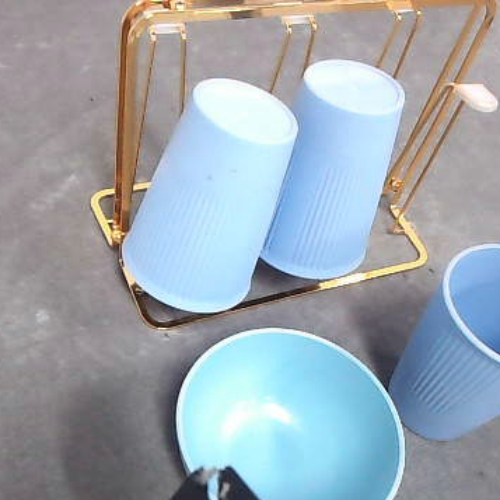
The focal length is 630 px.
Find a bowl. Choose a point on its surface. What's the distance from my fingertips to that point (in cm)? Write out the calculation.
Where the fingertips would meet: pixel (218, 489), depth ≈ 12.3 cm
Bowl: pixel (279, 405), depth ≈ 37.8 cm
Forward = object depth − fingertip depth = 37.8 − 12.3 = 25.5 cm
Right of the fingertips ≈ 3.8 cm
Down from the fingertips ≈ 1.1 cm
Straight-line distance = √(forward² + right² + down²) = √(25.5² + 3.8² + 1.1²) = 25.8 cm
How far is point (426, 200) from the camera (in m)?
0.535
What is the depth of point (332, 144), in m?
0.345
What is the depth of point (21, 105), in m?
0.518
